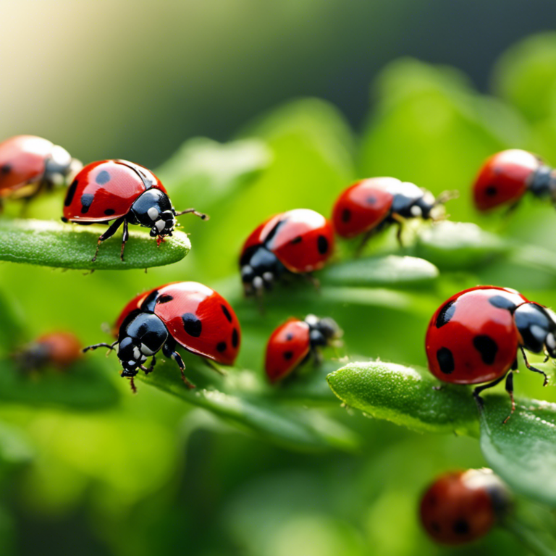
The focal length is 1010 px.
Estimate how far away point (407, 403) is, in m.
0.04
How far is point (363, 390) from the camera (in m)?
0.04
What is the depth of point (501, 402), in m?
0.04
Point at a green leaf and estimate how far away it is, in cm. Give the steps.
Pixel: (252, 408)
Endpoints: (141, 376), (354, 447)
Apparent span = √((354 - 141)² + (447 - 376)²) = 225 px
Actual span ≈ 1.1 cm
Distance from the camera = focal length · actual span / apparent span = 1010 · 1.1 / 225 = 4.9 cm
